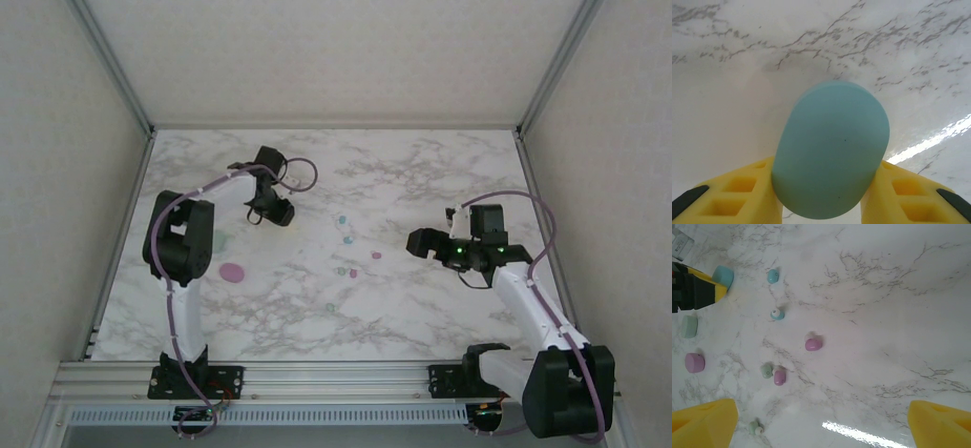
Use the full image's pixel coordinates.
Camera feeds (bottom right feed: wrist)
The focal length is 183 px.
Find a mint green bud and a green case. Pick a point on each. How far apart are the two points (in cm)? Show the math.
Mint green bud: at (767, 371), depth ≈ 27.8 cm
Green case: at (689, 326), depth ≈ 45.6 cm
Gap across the image ≈ 26.4 cm
Depth gap = 45.6 - 27.8 = 17.8 cm
Straight-line distance = sqrt(gap across the image^2 + depth gap^2) = sqrt(26.4^2 + 17.8^2) = 31.8 cm
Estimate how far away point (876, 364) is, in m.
0.190
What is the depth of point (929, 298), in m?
0.165
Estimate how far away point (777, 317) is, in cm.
27.5
